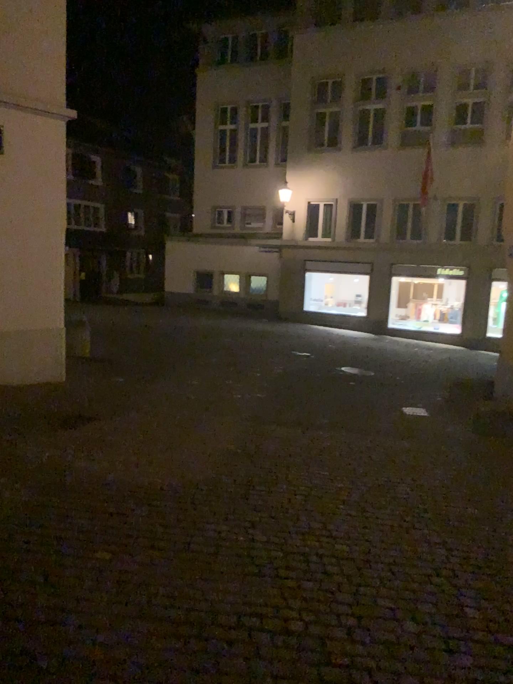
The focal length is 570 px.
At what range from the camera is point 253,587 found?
2930 mm

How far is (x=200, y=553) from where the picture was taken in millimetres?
3264

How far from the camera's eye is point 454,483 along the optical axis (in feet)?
16.0

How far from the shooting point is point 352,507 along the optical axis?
13.8 ft

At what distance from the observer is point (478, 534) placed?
3.88m

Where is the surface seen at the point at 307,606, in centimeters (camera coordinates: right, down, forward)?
(25, 134, 280)

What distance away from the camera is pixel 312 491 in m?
4.48

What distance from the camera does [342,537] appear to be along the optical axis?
3660mm

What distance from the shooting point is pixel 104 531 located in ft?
11.3

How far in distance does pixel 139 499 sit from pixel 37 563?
1.03 metres

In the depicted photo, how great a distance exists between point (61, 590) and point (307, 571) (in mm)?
1292

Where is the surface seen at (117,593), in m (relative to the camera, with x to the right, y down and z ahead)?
(-0.67, 1.26, 2.77)

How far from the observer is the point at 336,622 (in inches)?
105

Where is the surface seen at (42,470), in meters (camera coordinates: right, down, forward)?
(-1.64, 1.04, 4.38)
